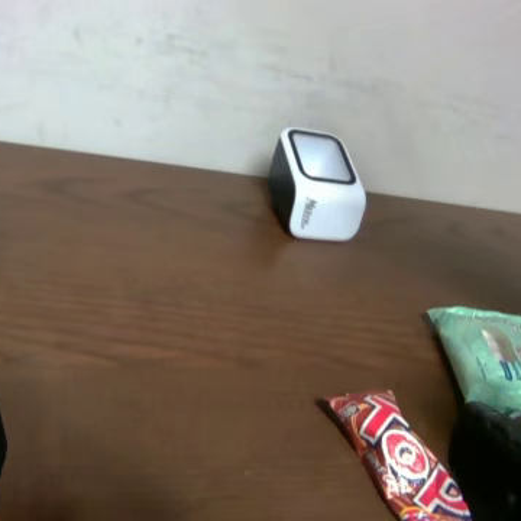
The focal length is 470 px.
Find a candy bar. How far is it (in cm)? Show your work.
Pixel: (404, 456)
Endpoints: (372, 475), (421, 441)
Apparent size = sqrt((421 - 372)**2 + (475 - 441)**2) = 60 px
Physical size ~ 3.6 cm
Distance = focal length * physical size / apparent size = 470 * 3.6 / 60 = 28.2 cm
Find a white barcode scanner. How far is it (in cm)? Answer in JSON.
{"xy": [317, 184], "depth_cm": 49.9}
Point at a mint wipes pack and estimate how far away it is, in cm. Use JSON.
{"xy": [495, 355], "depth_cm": 36.2}
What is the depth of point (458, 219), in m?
0.683
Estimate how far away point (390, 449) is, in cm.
27.9
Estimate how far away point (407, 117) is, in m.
0.636
